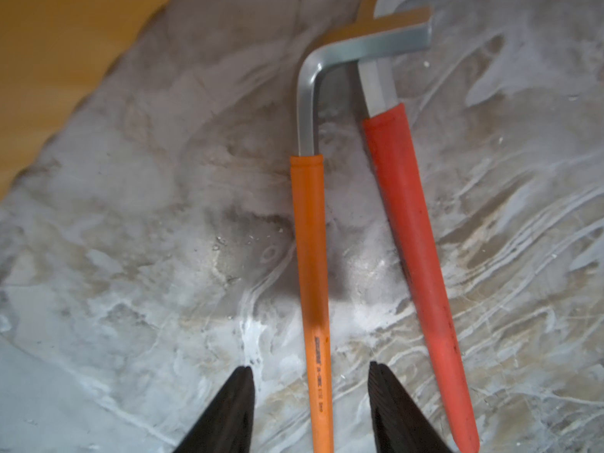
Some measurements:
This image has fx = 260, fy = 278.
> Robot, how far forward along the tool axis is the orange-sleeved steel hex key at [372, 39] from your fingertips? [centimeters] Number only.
2.3
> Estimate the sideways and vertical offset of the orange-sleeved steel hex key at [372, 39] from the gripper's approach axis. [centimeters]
1.6 right, 10.0 up
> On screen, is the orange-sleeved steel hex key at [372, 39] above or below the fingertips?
above
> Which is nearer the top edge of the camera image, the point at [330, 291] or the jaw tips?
the point at [330, 291]
